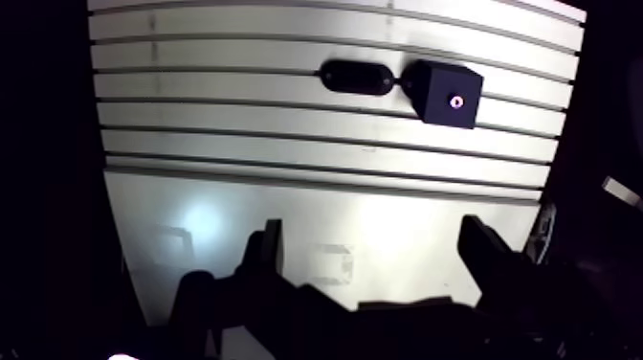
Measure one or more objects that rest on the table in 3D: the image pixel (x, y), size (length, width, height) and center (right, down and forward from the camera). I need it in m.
- black box: [447, 95]; [0.095, 0.079, 0.078]; [0.163, -0.123, 0.477] m

